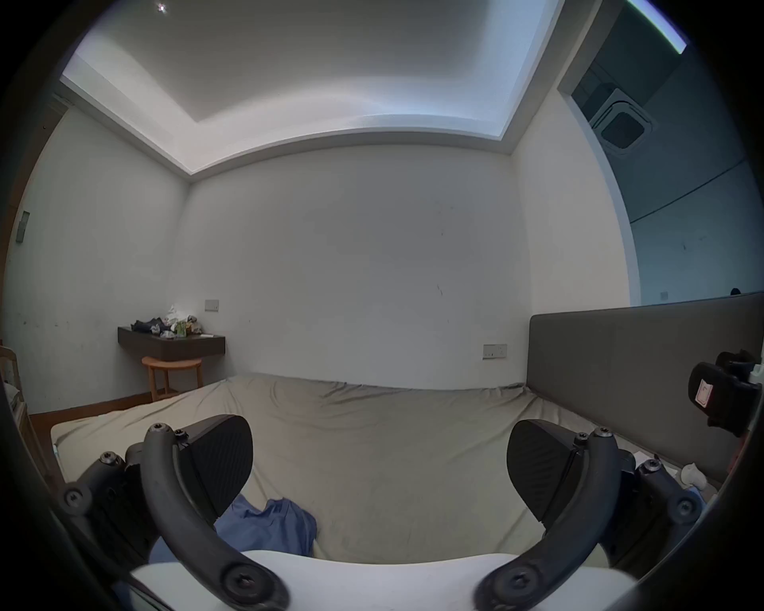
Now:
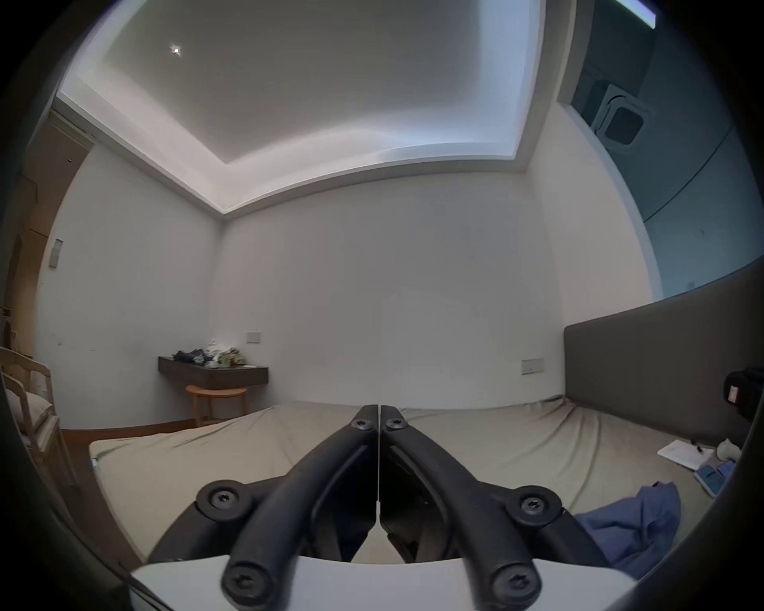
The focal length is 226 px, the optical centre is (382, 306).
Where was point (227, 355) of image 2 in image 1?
[183, 324]
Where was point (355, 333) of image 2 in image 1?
[314, 304]
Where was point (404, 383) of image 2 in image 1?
[361, 359]
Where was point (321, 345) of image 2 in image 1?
[279, 315]
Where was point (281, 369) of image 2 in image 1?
[239, 339]
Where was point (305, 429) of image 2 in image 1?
[257, 404]
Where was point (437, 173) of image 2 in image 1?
[417, 144]
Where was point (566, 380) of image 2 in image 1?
[527, 369]
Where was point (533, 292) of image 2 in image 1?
[503, 277]
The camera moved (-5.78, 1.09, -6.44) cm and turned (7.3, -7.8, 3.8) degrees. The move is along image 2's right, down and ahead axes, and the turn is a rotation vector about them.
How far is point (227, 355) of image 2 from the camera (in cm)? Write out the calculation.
Match in image 1: (183, 324)
Lens distortion: too large to triangulate
Estimated depth ≈ 141.1 cm
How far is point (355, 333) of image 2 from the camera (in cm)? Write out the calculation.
Match in image 1: (314, 304)
Lens distortion: small
Without the rotation = (314, 304) rotated by (-7.3, 7.8, -3.8) degrees = (347, 336)
Parallax in x = 347 - 355 = -8 px, too small to triangulate
Estimated depth ≈ 158.1 cm
